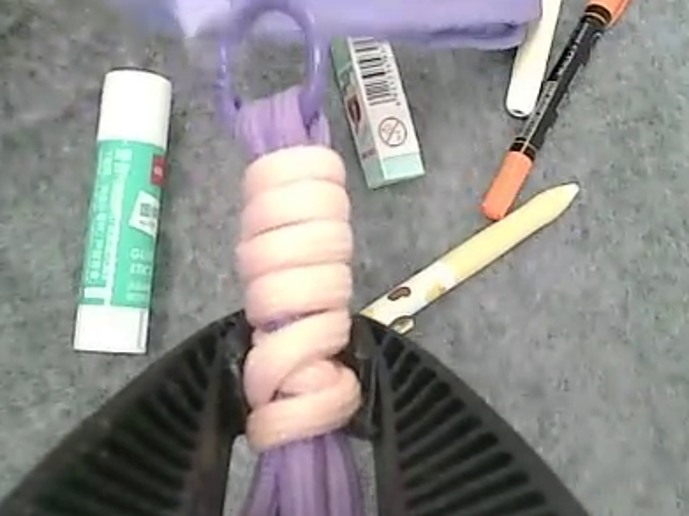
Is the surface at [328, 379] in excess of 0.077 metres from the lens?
Yes
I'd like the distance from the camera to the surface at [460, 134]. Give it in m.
About 0.290 metres.
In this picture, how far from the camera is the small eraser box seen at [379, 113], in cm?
Roughly 25.9 centimetres.
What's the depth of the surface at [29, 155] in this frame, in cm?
The camera is 23.1 centimetres from the surface at [29, 155].
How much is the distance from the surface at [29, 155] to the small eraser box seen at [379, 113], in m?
It's about 0.108 metres.
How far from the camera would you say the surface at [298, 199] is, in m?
About 0.118 metres from the camera.
